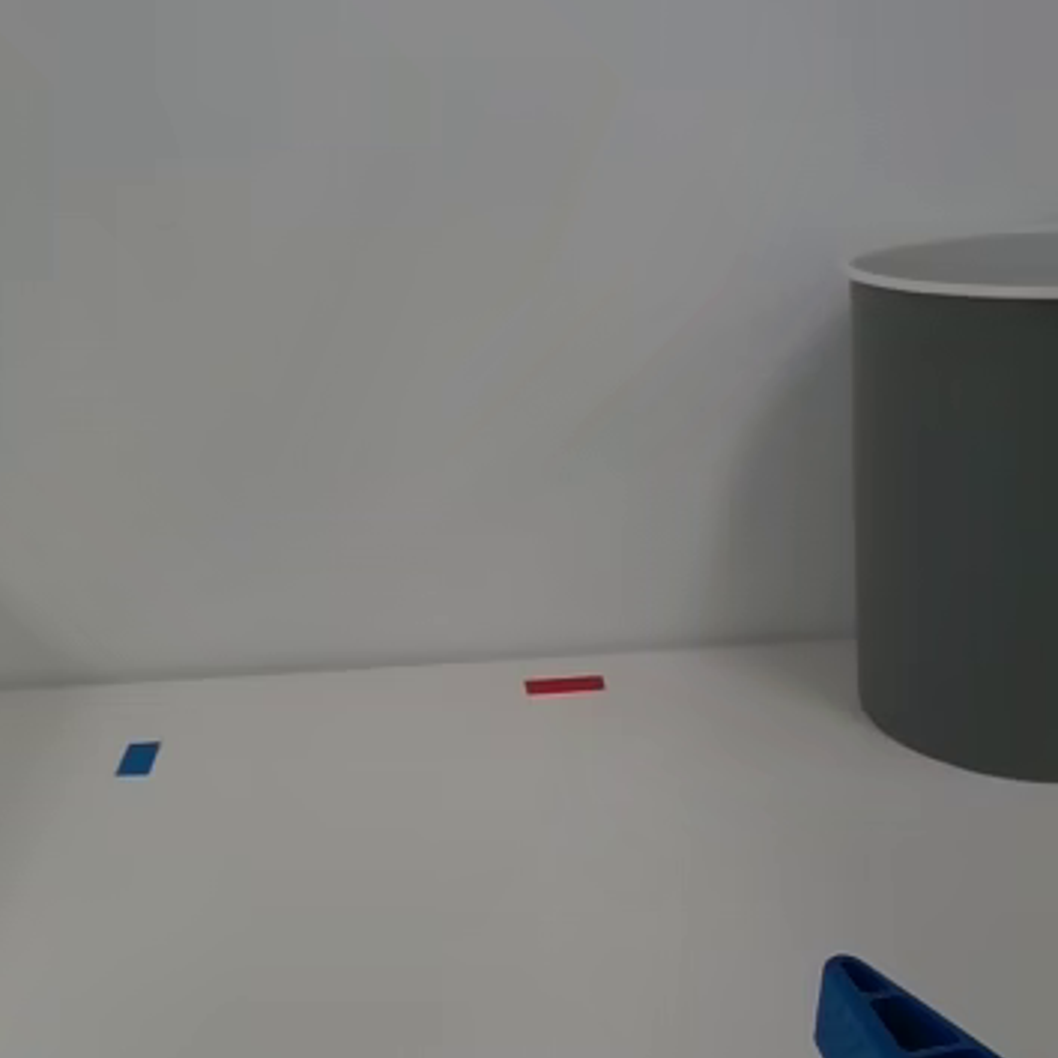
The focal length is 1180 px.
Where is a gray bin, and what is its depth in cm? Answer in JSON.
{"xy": [978, 407], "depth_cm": 49.0}
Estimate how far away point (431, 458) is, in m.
0.681
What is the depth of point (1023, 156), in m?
0.595
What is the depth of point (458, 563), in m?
0.709
